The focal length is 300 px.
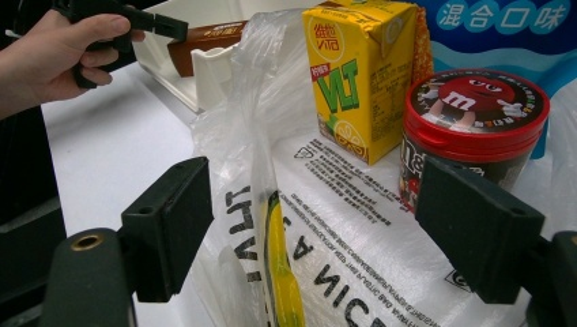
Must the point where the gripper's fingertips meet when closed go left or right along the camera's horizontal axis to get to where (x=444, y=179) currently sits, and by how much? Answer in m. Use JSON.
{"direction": "right", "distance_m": 0.038}

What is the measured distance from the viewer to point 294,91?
0.859 ft

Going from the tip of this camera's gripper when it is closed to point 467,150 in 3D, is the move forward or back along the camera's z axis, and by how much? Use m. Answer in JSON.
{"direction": "forward", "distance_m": 0.024}

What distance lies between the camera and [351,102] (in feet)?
0.677

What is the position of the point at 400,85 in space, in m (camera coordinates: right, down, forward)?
(0.076, -0.052, 0.198)

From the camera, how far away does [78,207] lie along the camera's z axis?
26.6 centimetres

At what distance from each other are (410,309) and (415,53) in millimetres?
154

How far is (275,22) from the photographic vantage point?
19.8cm

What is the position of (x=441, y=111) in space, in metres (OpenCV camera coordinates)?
(0.076, -0.026, 0.146)

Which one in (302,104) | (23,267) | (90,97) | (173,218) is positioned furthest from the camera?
(90,97)

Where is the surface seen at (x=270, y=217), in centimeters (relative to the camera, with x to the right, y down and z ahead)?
(-0.9, 2.8, 15.1)

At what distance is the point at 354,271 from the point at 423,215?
0.264ft

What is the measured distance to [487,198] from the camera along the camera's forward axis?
0.240ft

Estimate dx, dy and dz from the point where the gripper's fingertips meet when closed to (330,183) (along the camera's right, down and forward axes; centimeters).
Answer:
(2.3, 0.9, 11.1)

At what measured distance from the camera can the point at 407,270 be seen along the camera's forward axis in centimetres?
16.5

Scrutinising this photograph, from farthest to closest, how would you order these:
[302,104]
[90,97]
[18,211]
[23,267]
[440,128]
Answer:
[18,211] > [90,97] > [23,267] > [302,104] > [440,128]

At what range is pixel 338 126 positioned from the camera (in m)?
0.235

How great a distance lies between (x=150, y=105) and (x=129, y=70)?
6.39 inches

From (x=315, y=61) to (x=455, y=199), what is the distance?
0.163 m

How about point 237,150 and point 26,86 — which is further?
point 26,86

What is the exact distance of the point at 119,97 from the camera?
1.383ft

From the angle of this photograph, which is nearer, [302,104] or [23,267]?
[302,104]

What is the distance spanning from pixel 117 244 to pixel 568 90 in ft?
0.722

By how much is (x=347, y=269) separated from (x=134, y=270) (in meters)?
0.131

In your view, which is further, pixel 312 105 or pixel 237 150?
pixel 312 105

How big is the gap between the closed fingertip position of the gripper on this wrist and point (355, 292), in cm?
8.7

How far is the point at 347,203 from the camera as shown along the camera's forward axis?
20.7 centimetres
